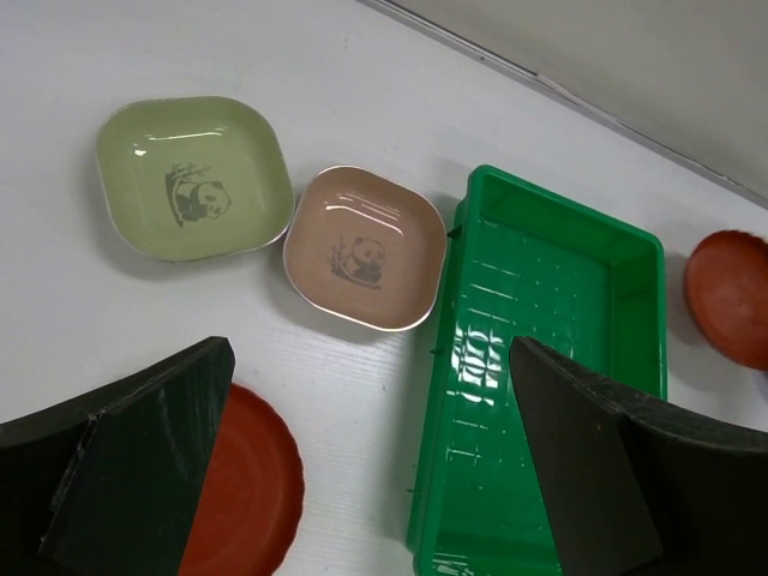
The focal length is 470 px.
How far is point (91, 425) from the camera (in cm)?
8.0
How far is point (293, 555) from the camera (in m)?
0.361
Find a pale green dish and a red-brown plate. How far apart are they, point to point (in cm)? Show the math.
Pale green dish: pixel (193, 168), depth ≈ 41.3 cm
Red-brown plate: pixel (726, 269), depth ≈ 58.7 cm
Offset in the image plane ≈ 60.5 cm
Depth offset = 58.7 - 41.3 = 17.4 cm
Total distance = √(offset in the image plane² + depth offset²) = √(60.5² + 17.4²) = 63.0 cm
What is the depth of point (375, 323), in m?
0.426
